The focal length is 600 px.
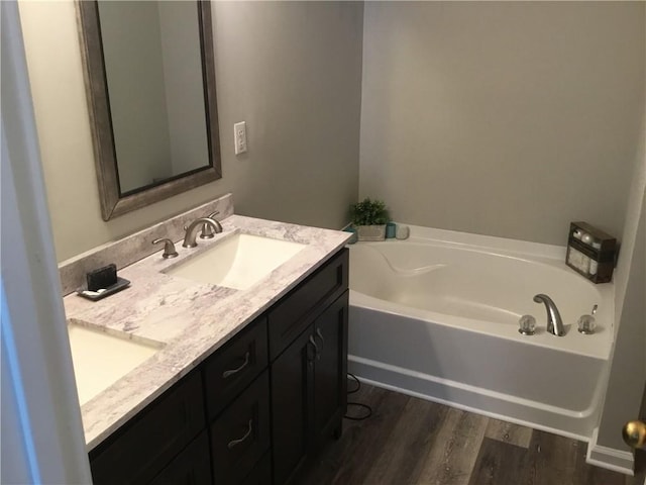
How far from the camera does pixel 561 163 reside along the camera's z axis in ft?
9.56

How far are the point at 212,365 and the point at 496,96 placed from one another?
2.17 metres

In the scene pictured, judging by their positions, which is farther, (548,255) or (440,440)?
(548,255)

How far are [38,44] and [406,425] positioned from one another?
1.84 meters

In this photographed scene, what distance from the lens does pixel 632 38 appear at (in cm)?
263

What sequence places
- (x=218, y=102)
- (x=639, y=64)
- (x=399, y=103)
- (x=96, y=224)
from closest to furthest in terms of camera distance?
1. (x=96, y=224)
2. (x=218, y=102)
3. (x=639, y=64)
4. (x=399, y=103)

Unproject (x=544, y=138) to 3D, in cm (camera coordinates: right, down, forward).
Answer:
(107, -50, 292)

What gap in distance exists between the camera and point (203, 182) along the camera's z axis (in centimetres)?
208

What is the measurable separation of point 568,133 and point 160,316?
2204 mm

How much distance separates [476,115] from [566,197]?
0.60 metres

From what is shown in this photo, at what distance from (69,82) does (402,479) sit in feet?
5.44

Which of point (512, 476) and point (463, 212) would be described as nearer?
point (512, 476)

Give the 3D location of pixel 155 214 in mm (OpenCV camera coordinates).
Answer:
(-527, -88, 1904)

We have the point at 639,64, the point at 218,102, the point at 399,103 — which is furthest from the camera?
the point at 399,103

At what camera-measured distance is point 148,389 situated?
1.15m

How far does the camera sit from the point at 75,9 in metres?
1.51

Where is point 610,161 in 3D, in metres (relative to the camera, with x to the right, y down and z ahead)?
(1.34, -0.38, 2.82)

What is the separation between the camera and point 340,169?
3.15 meters

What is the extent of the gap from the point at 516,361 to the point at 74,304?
1.66 metres

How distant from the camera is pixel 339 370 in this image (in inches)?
84.8

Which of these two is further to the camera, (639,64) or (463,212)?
(463,212)

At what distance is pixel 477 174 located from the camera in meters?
3.12

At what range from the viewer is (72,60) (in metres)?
1.52
